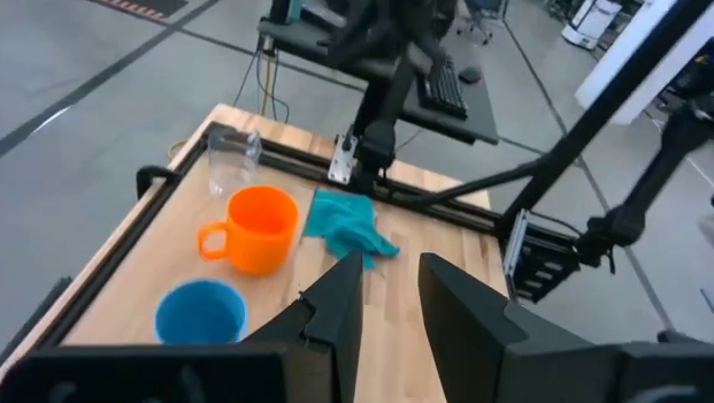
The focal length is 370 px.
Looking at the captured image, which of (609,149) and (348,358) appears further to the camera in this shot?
(609,149)

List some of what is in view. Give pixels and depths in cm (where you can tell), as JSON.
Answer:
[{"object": "blue cup", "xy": [200, 312], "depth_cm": 37.3}, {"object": "orange mug", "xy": [255, 227]}, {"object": "clear cup", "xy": [232, 162]}]

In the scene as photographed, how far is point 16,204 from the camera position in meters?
1.50

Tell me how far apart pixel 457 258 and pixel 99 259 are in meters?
0.68

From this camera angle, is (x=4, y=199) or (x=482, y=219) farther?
(x=4, y=199)

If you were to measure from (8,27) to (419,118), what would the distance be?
2777mm

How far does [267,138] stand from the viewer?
0.91m

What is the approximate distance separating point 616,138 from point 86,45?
15.363 ft

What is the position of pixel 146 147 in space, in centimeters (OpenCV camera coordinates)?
(-108.9, -27.7, 192.1)

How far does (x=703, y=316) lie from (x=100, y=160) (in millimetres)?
3447

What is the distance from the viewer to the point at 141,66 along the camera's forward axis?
7.967 feet

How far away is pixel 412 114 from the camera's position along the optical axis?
1.12 m

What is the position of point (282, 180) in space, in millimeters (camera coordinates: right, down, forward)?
(-164, -47, 819)

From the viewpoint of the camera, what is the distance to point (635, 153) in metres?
3.66

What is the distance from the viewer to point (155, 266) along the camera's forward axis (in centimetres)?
46.1

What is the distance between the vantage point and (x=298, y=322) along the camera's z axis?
6.5 cm

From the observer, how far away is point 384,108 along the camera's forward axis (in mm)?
764

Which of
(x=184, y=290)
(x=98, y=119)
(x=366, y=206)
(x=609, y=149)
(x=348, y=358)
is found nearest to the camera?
(x=348, y=358)
